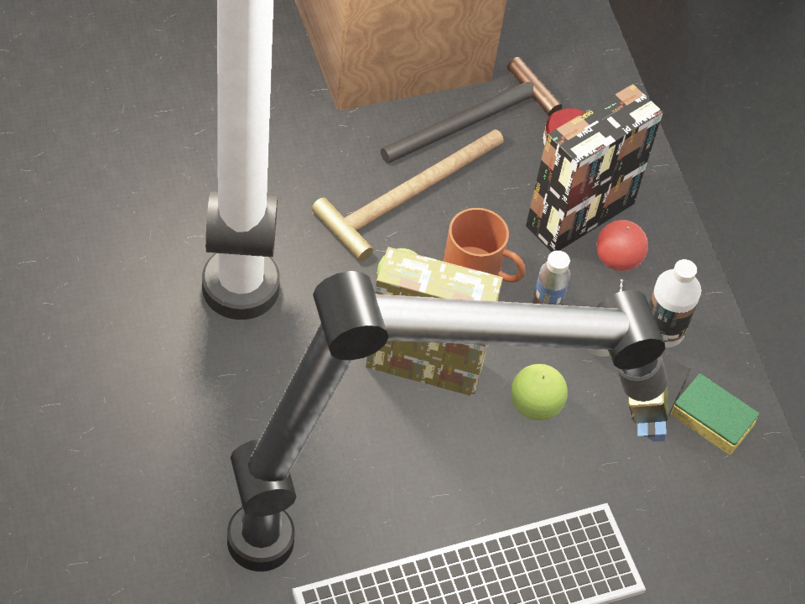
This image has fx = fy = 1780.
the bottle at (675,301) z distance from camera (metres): 2.43
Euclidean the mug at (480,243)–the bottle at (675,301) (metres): 0.31
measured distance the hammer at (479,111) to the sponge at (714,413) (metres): 0.61
